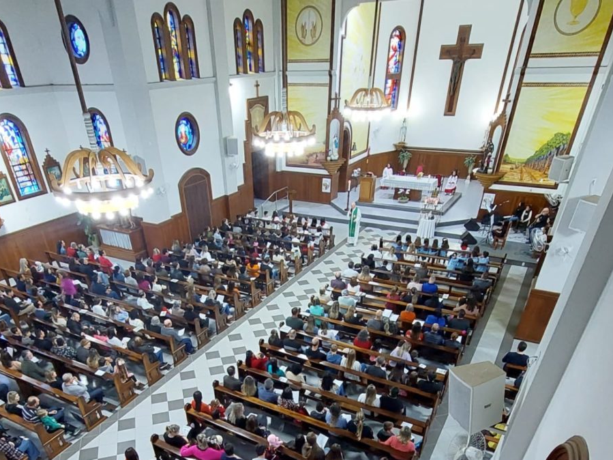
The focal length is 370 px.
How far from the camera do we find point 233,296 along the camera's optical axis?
8.46 meters

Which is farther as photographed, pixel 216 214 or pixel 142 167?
pixel 216 214

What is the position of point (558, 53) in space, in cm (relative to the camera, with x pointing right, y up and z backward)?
(681, 480, -1073)

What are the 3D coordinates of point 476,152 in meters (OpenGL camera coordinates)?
(7.66, 3.52, -17.59)

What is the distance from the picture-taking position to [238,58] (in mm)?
13078

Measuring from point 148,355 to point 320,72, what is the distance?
11519 mm

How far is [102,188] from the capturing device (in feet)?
16.0

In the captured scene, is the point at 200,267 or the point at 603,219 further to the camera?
the point at 200,267

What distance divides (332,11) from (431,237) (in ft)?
27.8

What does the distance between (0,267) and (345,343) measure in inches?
408

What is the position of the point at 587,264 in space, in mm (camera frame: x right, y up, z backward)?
(1735, -214, -2471)

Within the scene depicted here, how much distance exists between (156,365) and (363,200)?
10.7m

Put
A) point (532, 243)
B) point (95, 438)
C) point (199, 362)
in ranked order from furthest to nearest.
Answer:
point (532, 243), point (199, 362), point (95, 438)

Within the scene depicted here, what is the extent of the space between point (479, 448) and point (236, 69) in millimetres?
12653

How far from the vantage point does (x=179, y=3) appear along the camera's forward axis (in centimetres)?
1022

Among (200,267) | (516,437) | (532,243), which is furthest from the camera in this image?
(532,243)

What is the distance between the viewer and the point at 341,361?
21.6 feet

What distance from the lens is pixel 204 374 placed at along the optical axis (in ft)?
23.2

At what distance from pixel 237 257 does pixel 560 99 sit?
33.4 feet

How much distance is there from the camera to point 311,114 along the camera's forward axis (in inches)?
586

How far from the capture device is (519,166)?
12387 mm

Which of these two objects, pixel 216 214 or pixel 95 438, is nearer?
pixel 95 438

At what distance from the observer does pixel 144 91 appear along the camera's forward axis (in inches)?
382
